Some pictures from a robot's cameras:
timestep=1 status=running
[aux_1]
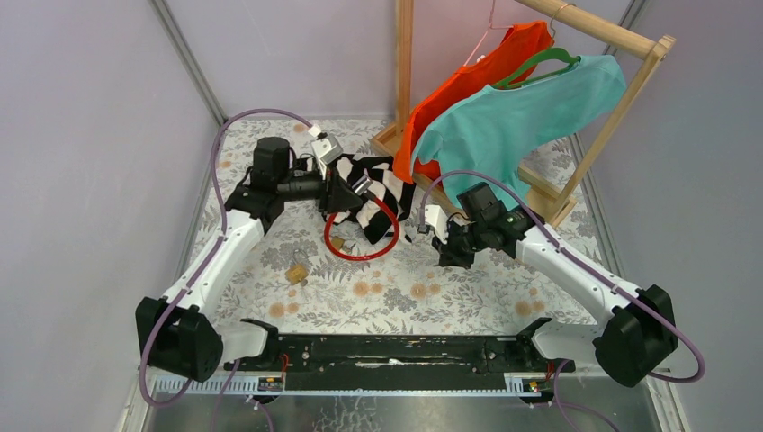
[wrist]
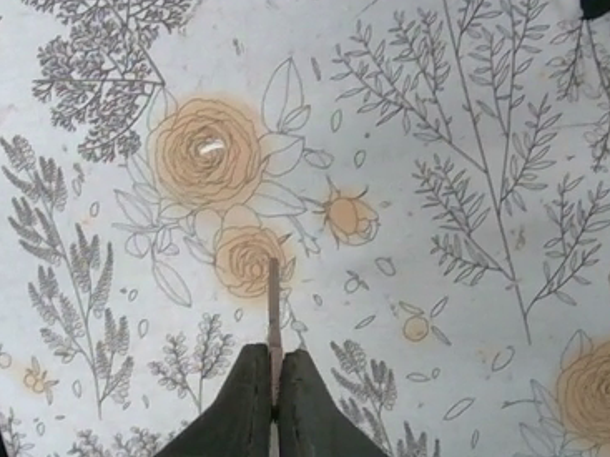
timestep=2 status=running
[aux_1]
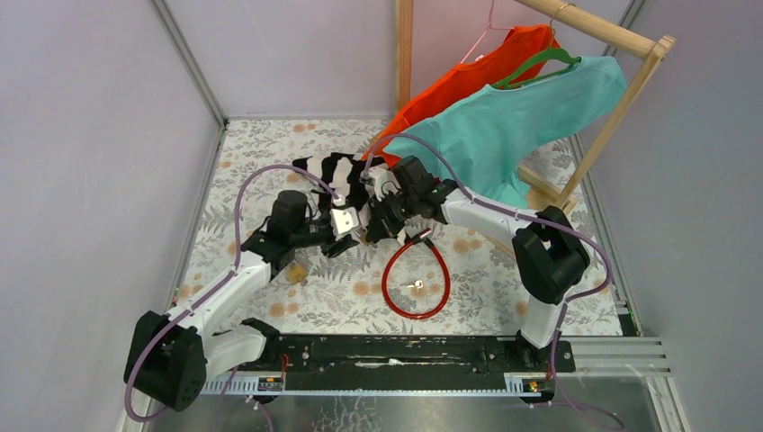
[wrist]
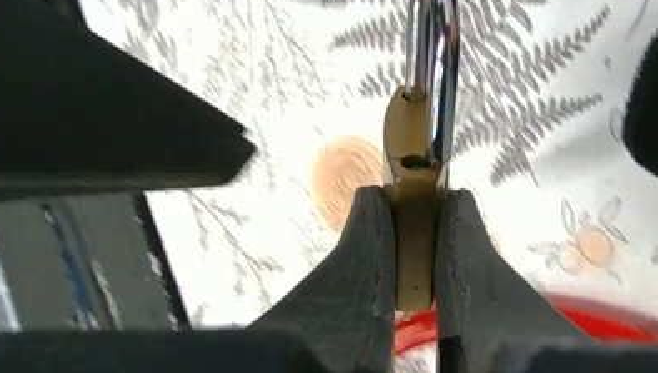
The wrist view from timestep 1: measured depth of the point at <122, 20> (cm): 25.4
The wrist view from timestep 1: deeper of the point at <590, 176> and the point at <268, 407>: point at <590, 176>
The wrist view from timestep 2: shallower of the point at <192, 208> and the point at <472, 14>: point at <472, 14>
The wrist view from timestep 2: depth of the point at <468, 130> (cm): 25.3
